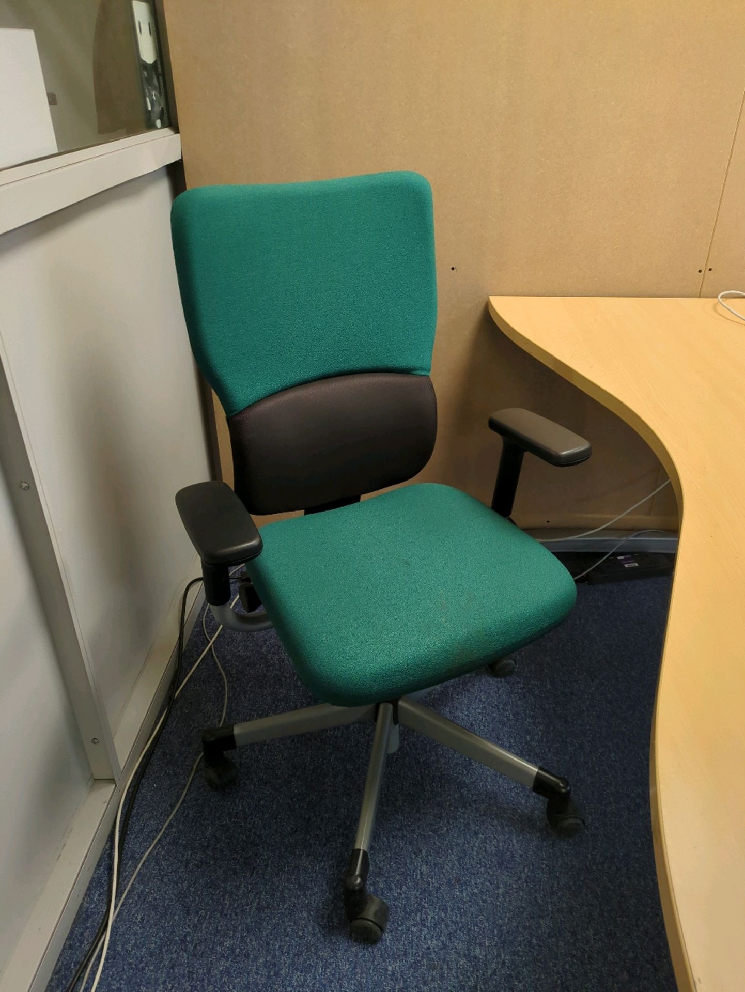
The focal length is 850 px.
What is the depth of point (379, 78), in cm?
161.2
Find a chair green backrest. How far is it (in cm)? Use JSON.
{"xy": [314, 330], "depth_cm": 136.9}
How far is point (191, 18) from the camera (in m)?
1.552
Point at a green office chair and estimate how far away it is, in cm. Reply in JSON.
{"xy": [339, 440], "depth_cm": 143.4}
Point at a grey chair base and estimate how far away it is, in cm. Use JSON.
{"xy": [384, 744], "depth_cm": 147.7}
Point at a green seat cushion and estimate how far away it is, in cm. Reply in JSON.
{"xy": [403, 591], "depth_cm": 125.2}
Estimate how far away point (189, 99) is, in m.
1.621
